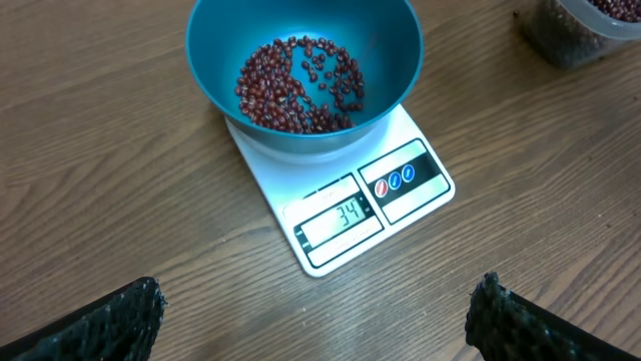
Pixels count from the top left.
### Looking down the gripper's axis, how far ahead of the tips is the scale at [265, 170] in millimeters? No need to be exact.
180 millimeters

### Relative to the gripper, how far over to the left or right is the scale at [265, 170] in millimeters? No need to be exact.
left 47 millimeters

